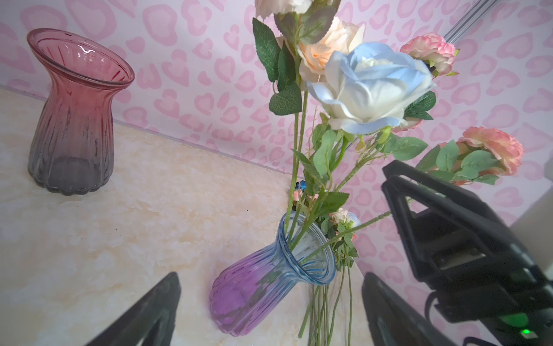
Input: Someone faces the lens and wants the vase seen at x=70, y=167. Starting from the peach-pink flower seen at x=429, y=48, which way should they reach, their left or right?
A: left
B: right
Output: B
Input: Gust hitting the vase on its centre-facing side: would it move right or left in the photo?
A: right
B: left
Output: B
Input: In standard image coordinates, is the x value of the peach-pink flower seen at x=429, y=48 less than half the image width?
A: no
B: yes
Output: A
